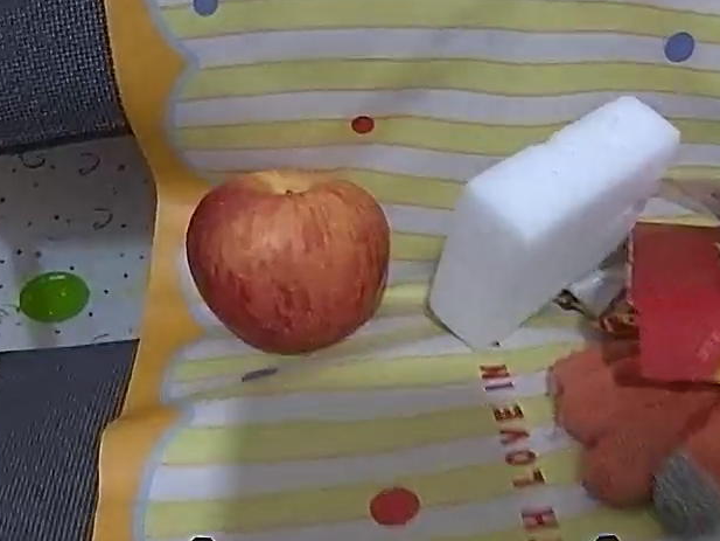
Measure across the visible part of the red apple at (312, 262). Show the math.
Real size ~ 7.5 cm
Edge pixels: (188, 262), (388, 262)
Size in the image = 388 - 188 = 200 px
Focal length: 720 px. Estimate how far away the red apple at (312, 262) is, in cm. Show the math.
Distance = focal length * real size / size in the image = 720 * 7.5 / 200 = 27.0 cm
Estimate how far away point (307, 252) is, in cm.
25.0
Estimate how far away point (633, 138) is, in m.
0.247
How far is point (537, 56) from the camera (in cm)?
26.3
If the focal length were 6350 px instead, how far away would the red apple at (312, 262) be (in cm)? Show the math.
Distance = focal length * real size / size in the image = 6350 * 7.5 / 200 = 238.1 cm
